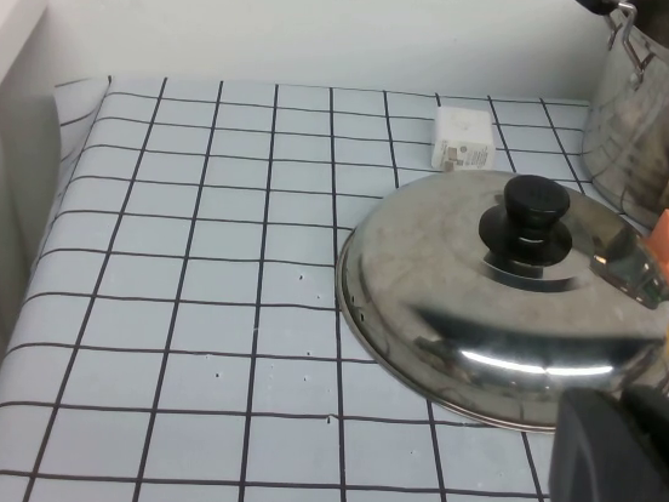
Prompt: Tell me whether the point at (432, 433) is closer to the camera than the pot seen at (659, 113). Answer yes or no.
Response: yes

